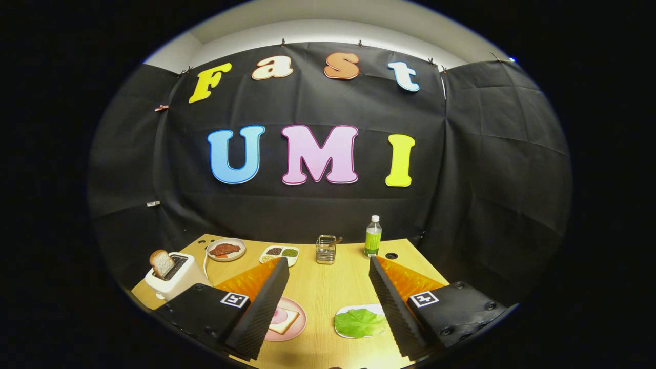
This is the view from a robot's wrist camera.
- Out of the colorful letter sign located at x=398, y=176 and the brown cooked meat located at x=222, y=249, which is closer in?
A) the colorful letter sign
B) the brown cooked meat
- B)
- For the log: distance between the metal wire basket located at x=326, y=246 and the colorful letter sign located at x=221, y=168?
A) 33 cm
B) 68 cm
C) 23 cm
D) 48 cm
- B)
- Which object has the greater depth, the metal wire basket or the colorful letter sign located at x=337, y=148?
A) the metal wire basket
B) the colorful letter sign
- B)
